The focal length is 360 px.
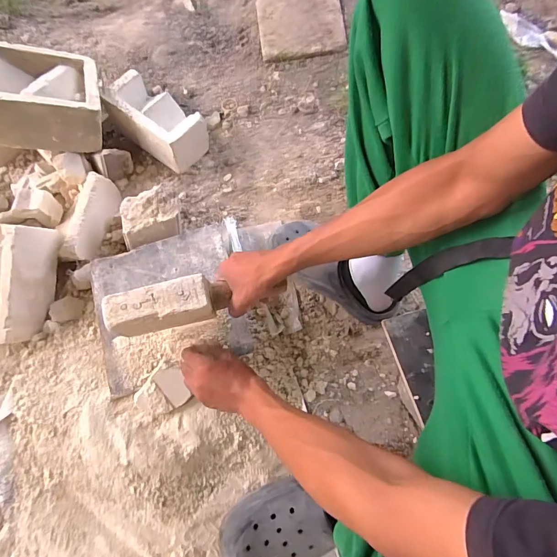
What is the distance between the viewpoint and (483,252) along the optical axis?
15.20 inches

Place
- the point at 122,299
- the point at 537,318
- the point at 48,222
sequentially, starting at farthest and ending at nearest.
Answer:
1. the point at 48,222
2. the point at 122,299
3. the point at 537,318

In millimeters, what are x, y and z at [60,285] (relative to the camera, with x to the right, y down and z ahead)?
(-421, 13, 702)

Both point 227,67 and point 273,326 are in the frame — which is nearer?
point 273,326

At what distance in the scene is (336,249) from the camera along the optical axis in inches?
17.39

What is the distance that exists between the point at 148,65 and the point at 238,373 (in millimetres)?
784

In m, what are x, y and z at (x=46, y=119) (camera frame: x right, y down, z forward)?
(-0.419, -0.288, 0.658)

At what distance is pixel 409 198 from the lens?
1.271ft

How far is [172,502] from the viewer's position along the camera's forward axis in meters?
0.535

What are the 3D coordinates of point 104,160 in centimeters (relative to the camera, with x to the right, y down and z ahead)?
(-34.8, -23.6, 73.1)

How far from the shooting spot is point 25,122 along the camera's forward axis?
2.132 feet

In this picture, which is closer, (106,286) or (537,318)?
(537,318)

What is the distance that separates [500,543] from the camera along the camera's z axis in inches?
7.81

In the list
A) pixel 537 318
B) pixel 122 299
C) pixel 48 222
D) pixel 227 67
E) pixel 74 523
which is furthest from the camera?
pixel 227 67

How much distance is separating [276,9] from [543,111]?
0.812 metres

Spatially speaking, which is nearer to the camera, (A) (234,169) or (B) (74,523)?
(B) (74,523)

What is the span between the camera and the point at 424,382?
53.0 cm

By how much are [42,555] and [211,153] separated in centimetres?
76.9

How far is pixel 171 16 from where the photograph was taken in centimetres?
94.8

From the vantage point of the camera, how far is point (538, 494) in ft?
0.825

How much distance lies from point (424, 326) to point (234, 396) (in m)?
0.302

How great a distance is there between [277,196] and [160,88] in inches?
15.12

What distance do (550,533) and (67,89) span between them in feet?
2.930
